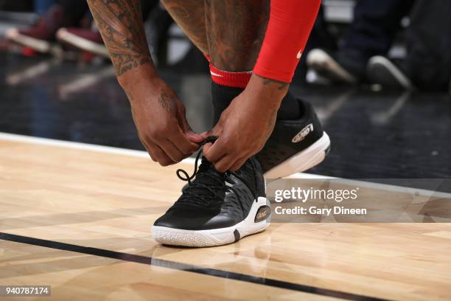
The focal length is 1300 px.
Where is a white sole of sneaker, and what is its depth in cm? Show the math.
Location: (215, 232)
Opposite edges: (158, 241), (267, 220)
Apparent size = √((267 - 158)² + (241 - 220)²) = 111 px
Actual size ≈ 21.2 cm
Distance from the camera = focal length · actual size / apparent size = 1300 · 21.2 / 111 = 248.3 cm
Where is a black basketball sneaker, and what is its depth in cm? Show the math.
Location: (215, 207)
Opposite edges: (152, 234), (264, 185)
Apparent size = √((264 - 152)² + (234 - 185)²) = 122 px
Actual size ≈ 23.9 cm
Distance from the camera = focal length · actual size / apparent size = 1300 · 23.9 / 122 = 254.7 cm
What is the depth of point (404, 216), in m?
2.718
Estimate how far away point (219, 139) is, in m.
2.395
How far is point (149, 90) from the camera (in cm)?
247.5
